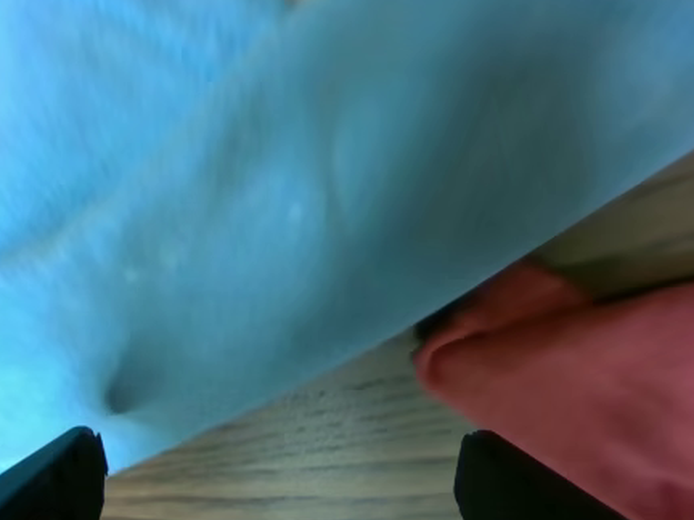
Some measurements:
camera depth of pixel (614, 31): 4.1 in.
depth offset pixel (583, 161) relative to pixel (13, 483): 1.9 in.
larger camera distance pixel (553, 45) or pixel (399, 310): Pixel (399, 310).
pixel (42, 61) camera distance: 4.4 in.
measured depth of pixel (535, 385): 4.7 in.
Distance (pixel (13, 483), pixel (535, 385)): 4.0 in.
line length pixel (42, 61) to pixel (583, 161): 4.7 in.
